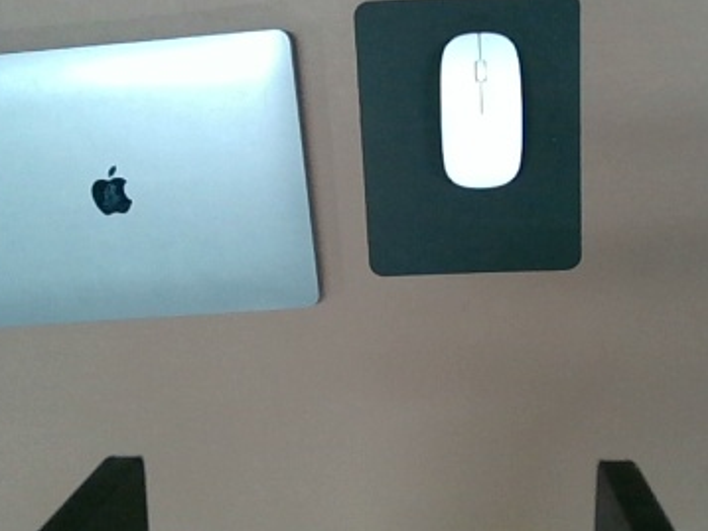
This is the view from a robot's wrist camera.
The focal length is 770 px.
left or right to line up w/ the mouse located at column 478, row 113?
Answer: right
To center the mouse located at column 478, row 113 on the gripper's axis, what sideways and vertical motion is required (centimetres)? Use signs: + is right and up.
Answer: [5.4, 9.8]
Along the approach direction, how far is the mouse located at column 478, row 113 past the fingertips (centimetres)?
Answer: 40.9
